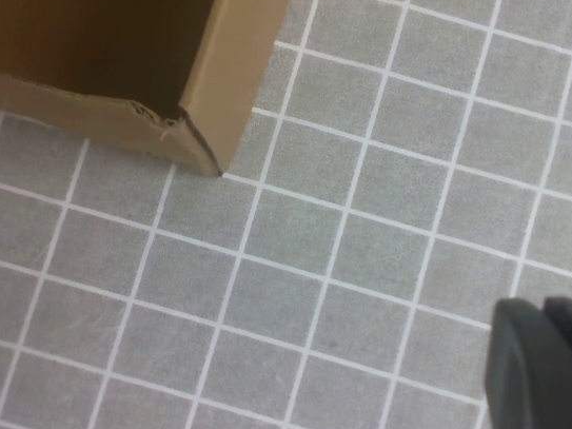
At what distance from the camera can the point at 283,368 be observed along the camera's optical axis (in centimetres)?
33.0

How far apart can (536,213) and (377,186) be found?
0.281ft

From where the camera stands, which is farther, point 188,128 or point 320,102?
point 320,102

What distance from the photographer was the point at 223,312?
1.096 feet

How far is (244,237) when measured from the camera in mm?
339

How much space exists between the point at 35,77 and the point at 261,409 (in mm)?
215

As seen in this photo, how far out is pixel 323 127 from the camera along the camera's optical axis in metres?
0.35

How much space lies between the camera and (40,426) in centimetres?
32.8

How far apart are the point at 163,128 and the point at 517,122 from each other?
0.21m

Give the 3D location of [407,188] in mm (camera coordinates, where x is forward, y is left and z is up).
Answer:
(341, -65, 14)

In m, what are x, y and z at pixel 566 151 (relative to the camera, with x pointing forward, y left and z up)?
(0.343, -0.151, 0.034)

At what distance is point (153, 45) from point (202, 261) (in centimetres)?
12.0

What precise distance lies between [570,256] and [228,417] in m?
0.20

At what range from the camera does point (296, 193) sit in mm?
341

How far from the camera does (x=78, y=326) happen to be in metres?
0.33

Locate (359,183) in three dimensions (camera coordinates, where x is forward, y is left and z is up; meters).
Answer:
(0.342, -0.040, 0.017)

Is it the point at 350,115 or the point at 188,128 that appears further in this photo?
the point at 350,115

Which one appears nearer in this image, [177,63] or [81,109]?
[81,109]

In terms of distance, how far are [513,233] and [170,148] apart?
18.6 cm

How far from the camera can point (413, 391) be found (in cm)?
32.8

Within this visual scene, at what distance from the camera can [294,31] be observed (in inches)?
13.87
